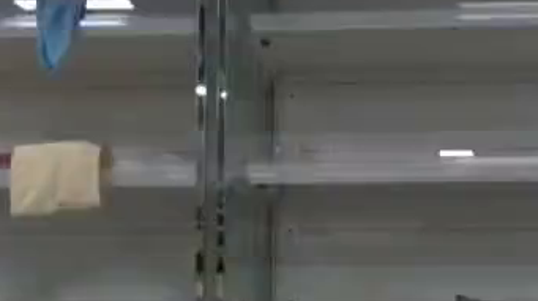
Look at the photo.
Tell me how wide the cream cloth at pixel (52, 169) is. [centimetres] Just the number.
19.1

